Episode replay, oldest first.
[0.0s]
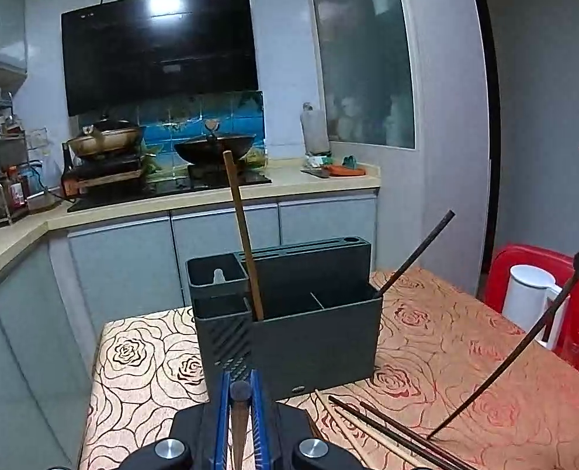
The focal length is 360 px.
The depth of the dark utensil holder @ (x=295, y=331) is 0.4 m.
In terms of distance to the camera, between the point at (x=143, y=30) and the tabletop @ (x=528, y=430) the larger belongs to the point at (x=143, y=30).
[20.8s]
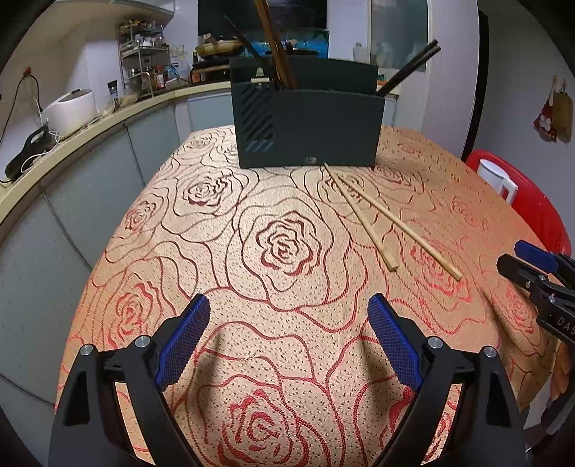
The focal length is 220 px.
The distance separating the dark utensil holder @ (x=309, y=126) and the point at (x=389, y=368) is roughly 0.3 m.
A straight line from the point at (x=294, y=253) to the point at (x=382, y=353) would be 0.1 m long.
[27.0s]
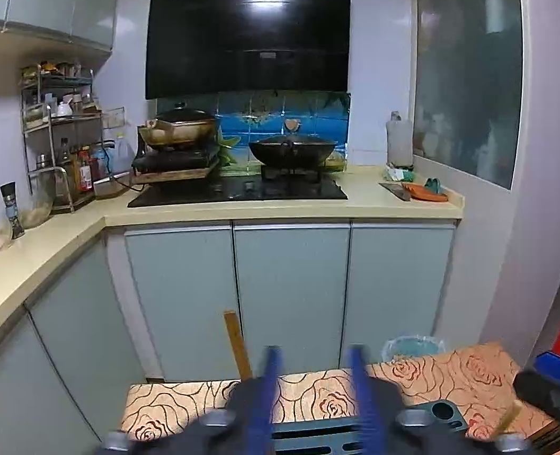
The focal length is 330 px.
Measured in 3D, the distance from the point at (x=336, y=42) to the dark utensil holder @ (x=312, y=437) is 1.4 m.
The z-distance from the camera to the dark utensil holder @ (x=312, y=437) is 0.2 m.
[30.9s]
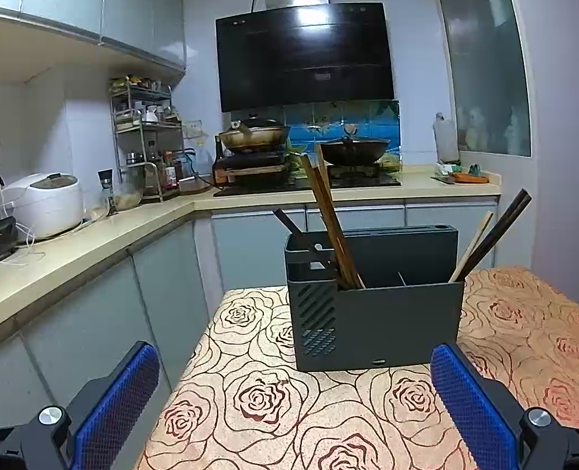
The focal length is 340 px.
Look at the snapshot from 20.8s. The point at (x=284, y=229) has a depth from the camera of 0.2 m.
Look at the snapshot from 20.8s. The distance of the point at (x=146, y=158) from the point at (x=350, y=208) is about 0.9 m.
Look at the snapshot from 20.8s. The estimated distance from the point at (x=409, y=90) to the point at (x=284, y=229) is 1.1 m.
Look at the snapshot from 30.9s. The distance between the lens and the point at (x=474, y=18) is 1.1 m.
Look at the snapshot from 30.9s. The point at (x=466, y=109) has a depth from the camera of 1.4 m.
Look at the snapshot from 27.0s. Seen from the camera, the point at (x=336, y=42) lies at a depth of 1.2 m.
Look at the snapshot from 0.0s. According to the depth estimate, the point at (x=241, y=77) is 1.5 m from the camera.
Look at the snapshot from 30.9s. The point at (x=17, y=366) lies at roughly 0.4 m from the camera.
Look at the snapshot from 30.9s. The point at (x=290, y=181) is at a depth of 1.5 m.
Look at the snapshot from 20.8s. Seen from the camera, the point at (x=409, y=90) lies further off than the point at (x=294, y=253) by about 0.6 m.
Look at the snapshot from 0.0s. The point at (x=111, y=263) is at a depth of 1.1 m.
